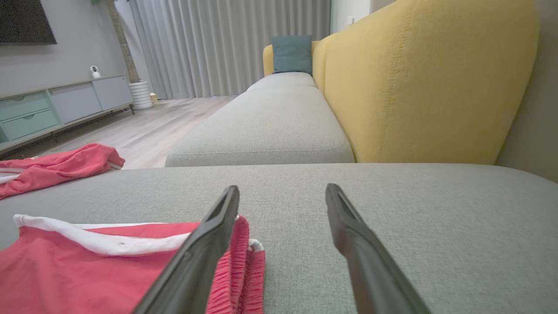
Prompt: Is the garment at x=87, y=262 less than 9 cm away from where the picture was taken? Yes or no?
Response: no

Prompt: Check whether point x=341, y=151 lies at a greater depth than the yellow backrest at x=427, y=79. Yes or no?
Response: yes

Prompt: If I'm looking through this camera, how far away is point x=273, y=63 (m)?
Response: 2.51 m

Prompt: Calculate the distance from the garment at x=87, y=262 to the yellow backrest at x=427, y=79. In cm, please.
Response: 59 cm

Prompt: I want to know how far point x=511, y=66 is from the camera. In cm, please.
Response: 39 cm

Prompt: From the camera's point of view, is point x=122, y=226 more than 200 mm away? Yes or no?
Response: yes

